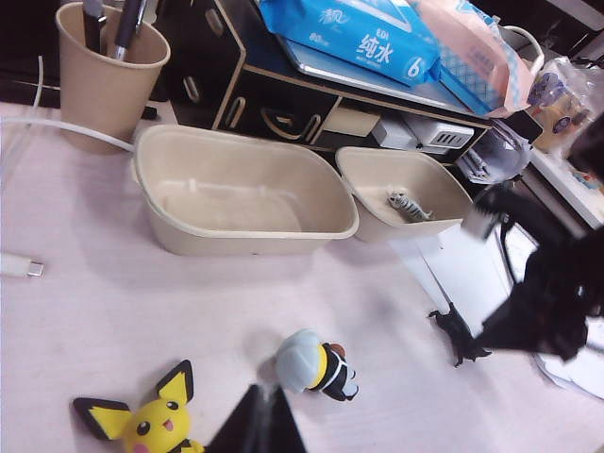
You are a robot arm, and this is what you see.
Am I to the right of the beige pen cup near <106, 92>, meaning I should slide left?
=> yes
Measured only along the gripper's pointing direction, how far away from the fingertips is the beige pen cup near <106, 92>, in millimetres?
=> 246 millimetres
